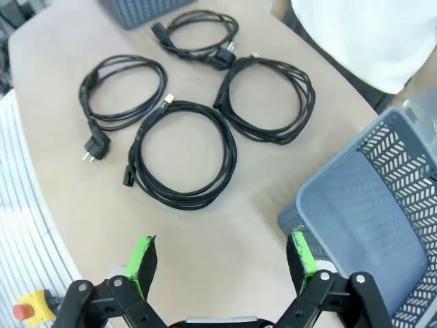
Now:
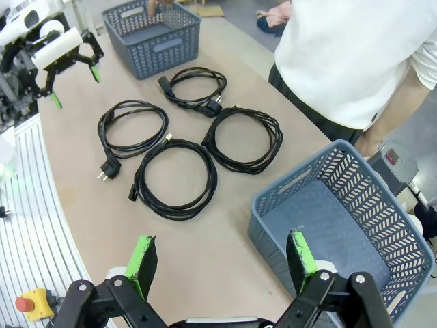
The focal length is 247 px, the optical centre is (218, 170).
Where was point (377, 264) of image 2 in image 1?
[416, 252]
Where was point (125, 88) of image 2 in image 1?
[111, 41]
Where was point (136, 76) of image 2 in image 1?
[124, 25]
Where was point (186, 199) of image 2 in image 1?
[196, 183]
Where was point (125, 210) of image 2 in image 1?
[121, 198]
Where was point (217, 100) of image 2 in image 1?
[229, 48]
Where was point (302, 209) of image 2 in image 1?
[341, 188]
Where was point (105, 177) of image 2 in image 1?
[91, 158]
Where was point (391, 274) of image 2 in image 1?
[429, 264]
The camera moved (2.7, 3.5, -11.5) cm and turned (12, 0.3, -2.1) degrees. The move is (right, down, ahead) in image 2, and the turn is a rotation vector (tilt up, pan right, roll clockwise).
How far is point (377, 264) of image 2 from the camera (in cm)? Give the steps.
Match in image 1: (416, 252)
Lens distortion: too large to triangulate
Estimated depth ≈ 40.7 cm
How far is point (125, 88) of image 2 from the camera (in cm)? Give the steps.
Match in image 1: (111, 41)
Lens distortion: too large to triangulate
Estimated depth ≈ 61.6 cm
